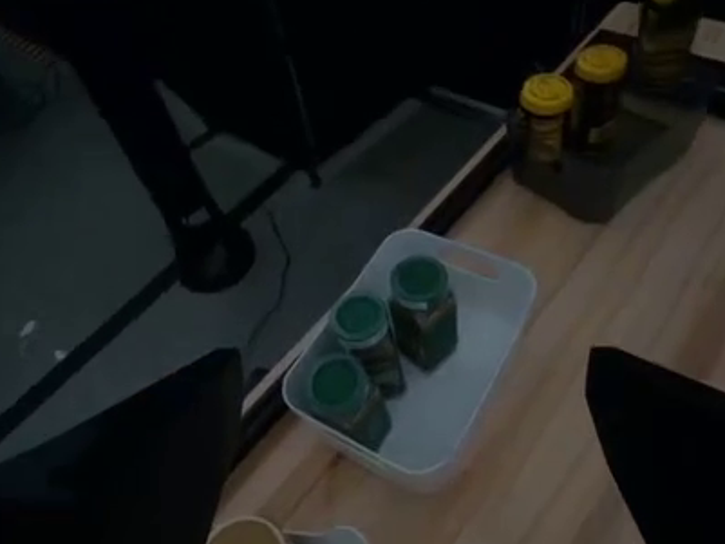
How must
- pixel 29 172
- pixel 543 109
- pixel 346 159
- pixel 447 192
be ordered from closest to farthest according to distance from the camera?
pixel 543 109, pixel 447 192, pixel 346 159, pixel 29 172

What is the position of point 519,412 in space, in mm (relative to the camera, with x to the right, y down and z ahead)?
(132, 118, 487)

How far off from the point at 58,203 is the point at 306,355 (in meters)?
1.925

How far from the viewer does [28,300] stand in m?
1.800

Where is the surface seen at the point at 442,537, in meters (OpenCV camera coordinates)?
(0.060, 0.200, 0.437)

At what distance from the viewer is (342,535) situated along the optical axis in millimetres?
385

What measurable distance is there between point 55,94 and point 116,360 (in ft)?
4.924

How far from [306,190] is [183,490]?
1850 millimetres

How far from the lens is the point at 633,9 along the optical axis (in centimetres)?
80.5

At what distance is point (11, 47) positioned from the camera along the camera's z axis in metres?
2.746

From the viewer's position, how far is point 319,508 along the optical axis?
46.5cm

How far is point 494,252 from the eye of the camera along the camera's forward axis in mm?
594

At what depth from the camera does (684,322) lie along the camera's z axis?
51.4cm

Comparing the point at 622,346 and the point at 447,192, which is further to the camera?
the point at 447,192

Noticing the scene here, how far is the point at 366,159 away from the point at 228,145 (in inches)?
20.75

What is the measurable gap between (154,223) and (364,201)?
0.696 metres

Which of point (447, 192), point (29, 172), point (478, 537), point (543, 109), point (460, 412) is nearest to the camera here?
point (478, 537)

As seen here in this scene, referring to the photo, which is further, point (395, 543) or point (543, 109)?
point (543, 109)

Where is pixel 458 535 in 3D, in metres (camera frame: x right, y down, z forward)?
(0.072, 0.198, 0.436)

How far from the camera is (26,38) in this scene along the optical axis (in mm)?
2810

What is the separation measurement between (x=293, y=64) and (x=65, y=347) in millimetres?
1021

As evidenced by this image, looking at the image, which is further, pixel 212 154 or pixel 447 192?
pixel 212 154

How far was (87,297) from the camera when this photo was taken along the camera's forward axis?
1.767 m
